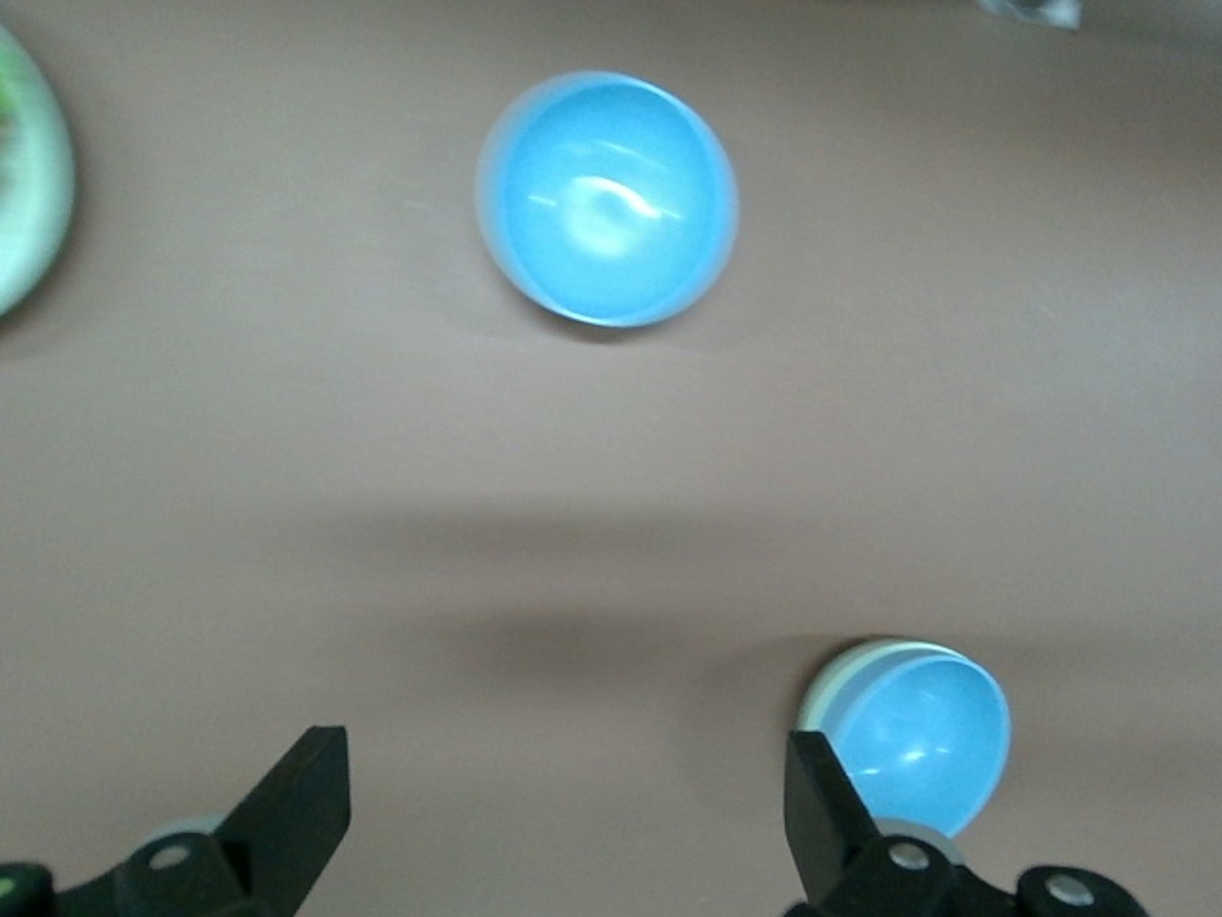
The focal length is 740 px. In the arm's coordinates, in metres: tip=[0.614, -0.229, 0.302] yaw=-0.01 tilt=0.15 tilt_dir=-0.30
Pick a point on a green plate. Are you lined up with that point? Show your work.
Green plate: pixel (35, 148)
Spot straight below the gripper: (529, 504)
Error right in the picture ~ -0.259 m
Error up in the picture ~ 0.207 m
Picture right, in the arm's axes = (cos(yaw), sin(yaw)) = (cos(-0.01), sin(-0.01)) = (1.000, -0.010)
Picture up, in the arm's axes = (-sin(yaw), cos(yaw)) = (0.010, 1.000)
Move = error right * picture right + error up * picture up = -0.259 * (1.000, -0.010) + 0.207 * (0.010, 1.000) = (-0.257, 0.210) m
Target = tip + move = (0.614, -0.229) + (-0.257, 0.210) = (0.357, -0.019) m
Length of the move = sqrt((-0.257)**2 + 0.210**2) = 0.332 m
Lined up (within 0.02 m)? 0.332 >= 0.02, so no
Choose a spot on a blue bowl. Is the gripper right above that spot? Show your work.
Blue bowl: pixel (604, 195)
Spot straight below the gripper: (529, 504)
Error right in the picture ~ 0.050 m
Error up in the picture ~ 0.187 m
Picture right, in the arm's axes = (cos(yaw), sin(yaw)) = (cos(-0.01), sin(-0.01)) = (1.000, -0.010)
Picture up, in the arm's axes = (-sin(yaw), cos(yaw)) = (0.010, 1.000)
Move = error right * picture right + error up * picture up = 0.050 * (1.000, -0.010) + 0.187 * (0.010, 1.000) = (0.052, 0.186) m
Target = tip + move = (0.614, -0.229) + (0.052, 0.186) = (0.666, -0.043) m
Length of the move = sqrt(0.052**2 + 0.186**2) = 0.193 m
Lined up (within 0.02 m)? 0.193 >= 0.02, so no
